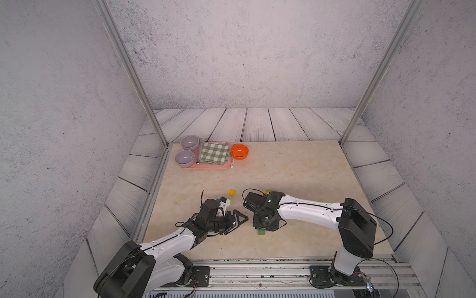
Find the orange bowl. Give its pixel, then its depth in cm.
(239, 152), 113.2 cm
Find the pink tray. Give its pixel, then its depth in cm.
(197, 164), 111.6 cm
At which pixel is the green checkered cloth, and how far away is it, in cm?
(218, 153), 116.6 cm
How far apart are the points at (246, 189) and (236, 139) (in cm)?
59.1
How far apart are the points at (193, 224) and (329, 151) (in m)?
0.943
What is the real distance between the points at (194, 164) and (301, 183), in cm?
62.3
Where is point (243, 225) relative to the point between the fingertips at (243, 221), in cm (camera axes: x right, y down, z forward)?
0.1, 4.1, 6.5
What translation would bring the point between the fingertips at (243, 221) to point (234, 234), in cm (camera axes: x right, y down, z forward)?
-4.3, 7.0, 3.8
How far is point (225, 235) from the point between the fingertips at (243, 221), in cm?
9.6
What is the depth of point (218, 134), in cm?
122.7
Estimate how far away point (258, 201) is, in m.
0.663
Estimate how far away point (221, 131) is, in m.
1.207
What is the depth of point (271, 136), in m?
1.241
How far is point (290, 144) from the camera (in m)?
1.236
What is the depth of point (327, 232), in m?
0.866
